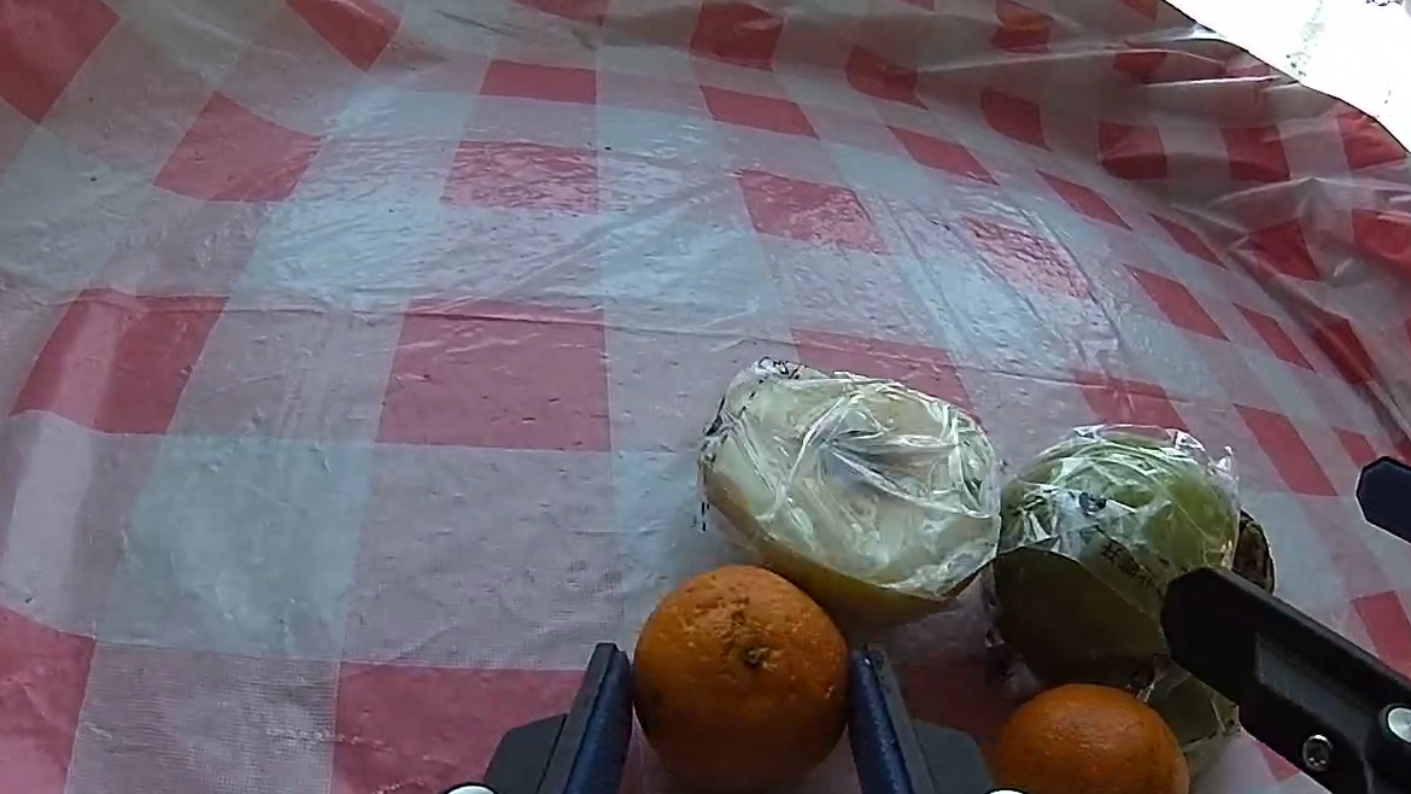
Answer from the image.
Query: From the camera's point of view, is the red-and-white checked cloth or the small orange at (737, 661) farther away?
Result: I think the red-and-white checked cloth.
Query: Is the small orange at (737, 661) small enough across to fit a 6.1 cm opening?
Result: Yes
